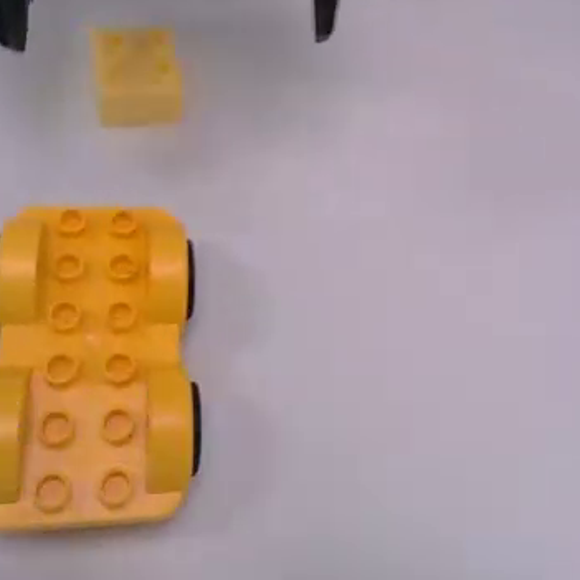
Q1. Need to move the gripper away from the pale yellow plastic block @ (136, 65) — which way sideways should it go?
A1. Right

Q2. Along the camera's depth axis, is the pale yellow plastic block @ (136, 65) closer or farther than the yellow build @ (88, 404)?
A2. Farther

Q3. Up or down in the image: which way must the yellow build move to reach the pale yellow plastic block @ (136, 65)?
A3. Up

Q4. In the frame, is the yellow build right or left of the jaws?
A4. Left

